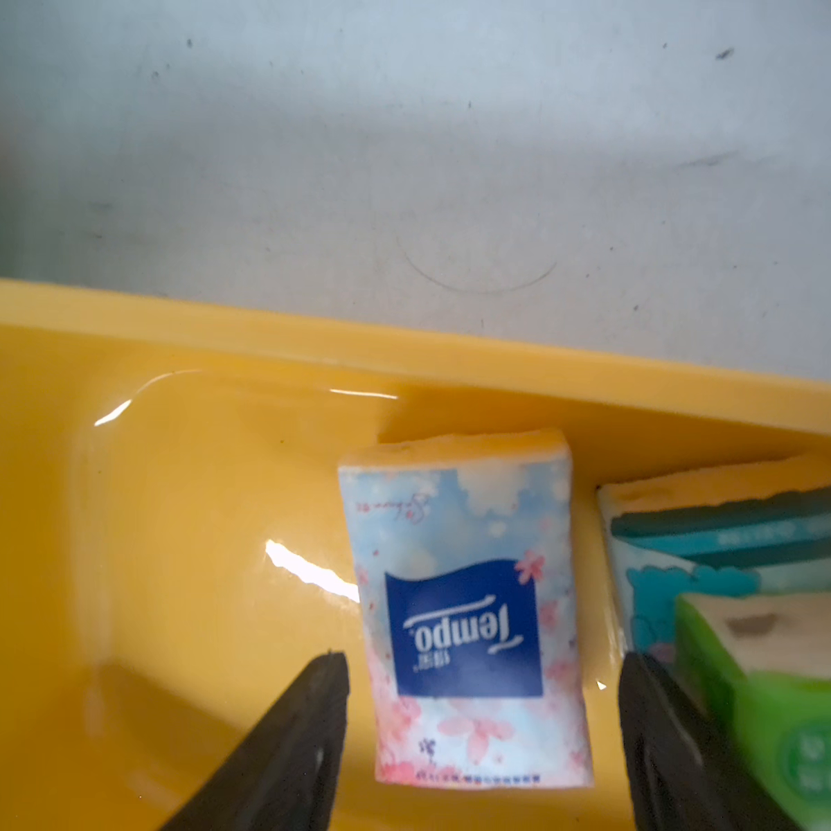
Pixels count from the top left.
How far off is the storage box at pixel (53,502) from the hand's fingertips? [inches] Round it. about 5 inches
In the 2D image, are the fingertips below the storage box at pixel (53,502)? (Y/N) Y
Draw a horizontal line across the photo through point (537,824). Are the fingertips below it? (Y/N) N
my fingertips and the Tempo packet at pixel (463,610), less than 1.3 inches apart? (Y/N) Y
